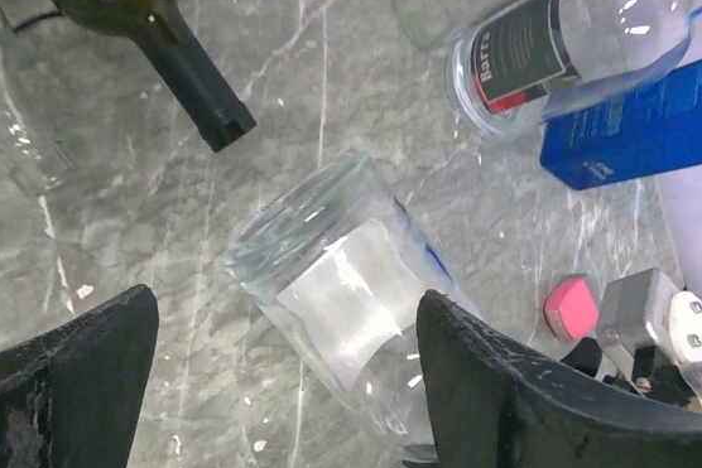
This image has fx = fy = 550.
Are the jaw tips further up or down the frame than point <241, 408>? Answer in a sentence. The jaw tips are further up in the frame.
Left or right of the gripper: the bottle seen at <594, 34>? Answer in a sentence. Pretty sure it's right.
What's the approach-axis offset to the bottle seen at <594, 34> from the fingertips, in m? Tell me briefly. Estimated 0.241 metres.
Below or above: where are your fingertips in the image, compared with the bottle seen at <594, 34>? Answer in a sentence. The fingertips appear below the bottle seen at <594, 34> in the image.
